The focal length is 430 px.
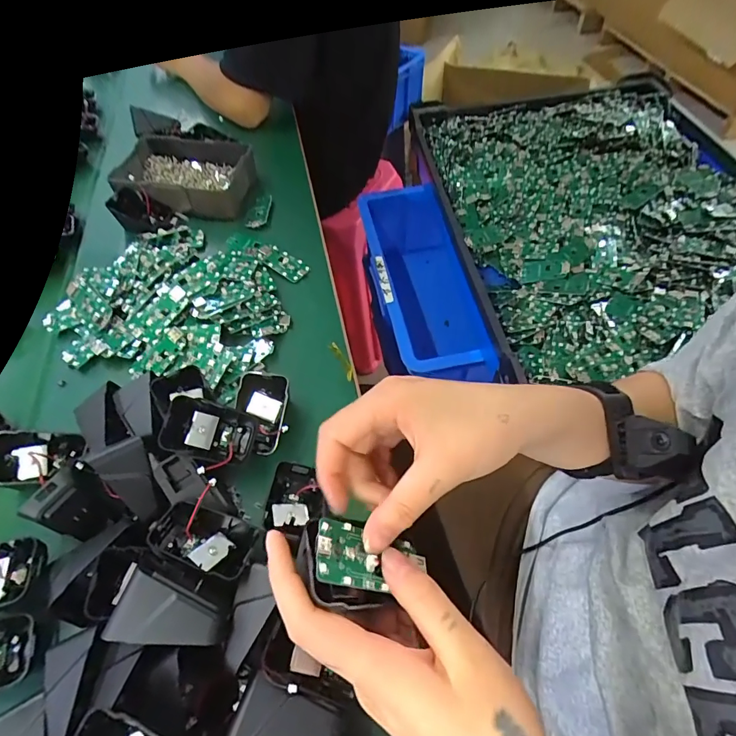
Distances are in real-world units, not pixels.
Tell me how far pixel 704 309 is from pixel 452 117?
50.1cm

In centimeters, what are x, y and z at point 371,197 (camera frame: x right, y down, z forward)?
(0.6, -30.7, 78.0)

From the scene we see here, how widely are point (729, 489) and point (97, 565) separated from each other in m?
0.376

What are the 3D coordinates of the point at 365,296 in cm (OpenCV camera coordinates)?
(-0.8, -18.2, 110.0)

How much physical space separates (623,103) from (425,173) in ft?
1.235

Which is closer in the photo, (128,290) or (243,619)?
(243,619)

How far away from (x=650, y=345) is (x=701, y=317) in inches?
2.68

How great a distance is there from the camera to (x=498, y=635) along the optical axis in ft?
1.446

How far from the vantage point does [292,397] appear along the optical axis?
16.37 inches

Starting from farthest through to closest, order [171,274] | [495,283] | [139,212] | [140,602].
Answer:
[495,283]
[139,212]
[171,274]
[140,602]

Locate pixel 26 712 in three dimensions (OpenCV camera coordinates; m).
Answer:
(-0.197, 0.199, 0.250)

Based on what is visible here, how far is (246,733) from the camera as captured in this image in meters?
0.242

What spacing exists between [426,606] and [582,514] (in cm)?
26.4

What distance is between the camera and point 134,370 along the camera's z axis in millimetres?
425

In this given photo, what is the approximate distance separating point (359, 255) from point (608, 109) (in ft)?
1.794

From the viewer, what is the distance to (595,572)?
33.1 cm

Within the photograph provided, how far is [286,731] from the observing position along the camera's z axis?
9.57 inches

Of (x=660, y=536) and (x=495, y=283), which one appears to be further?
(x=495, y=283)

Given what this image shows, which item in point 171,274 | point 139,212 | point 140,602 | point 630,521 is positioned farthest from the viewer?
point 139,212

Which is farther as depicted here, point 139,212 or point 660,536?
point 139,212

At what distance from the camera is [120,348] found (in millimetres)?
431

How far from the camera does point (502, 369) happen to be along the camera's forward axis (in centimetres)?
47.5

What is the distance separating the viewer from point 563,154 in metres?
0.736
